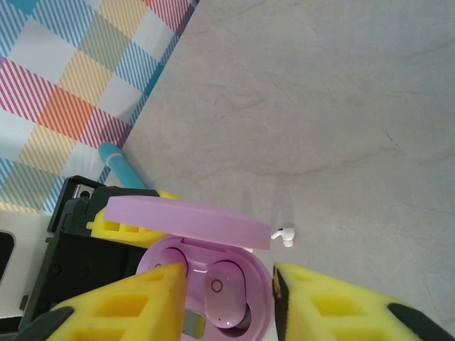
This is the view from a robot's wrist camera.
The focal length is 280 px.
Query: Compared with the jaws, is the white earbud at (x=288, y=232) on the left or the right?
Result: right
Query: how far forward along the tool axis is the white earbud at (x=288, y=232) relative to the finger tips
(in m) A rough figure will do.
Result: 0.20
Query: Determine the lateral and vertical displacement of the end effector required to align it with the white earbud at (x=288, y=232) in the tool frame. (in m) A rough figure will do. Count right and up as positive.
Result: (0.07, -0.14)
